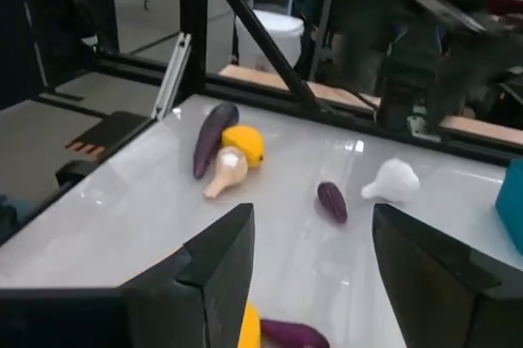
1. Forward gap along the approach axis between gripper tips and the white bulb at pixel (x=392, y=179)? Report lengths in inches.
11.7in
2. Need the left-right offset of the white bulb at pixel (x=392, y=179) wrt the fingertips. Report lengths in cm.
right: 11.9cm
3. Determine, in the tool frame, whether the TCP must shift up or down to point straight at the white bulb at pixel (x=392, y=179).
down
